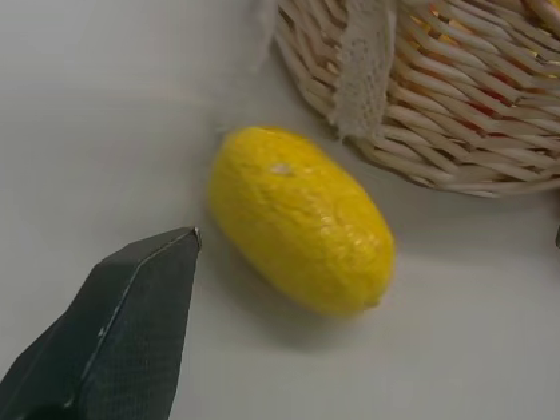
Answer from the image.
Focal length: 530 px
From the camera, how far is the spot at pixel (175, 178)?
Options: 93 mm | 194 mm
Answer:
194 mm
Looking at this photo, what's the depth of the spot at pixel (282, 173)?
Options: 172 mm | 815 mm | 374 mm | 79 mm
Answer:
172 mm
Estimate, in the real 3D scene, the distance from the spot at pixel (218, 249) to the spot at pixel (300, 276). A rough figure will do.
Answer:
32 mm
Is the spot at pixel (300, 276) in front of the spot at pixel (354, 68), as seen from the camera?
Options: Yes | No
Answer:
Yes
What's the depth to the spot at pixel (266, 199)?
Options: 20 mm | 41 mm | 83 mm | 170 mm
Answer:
170 mm
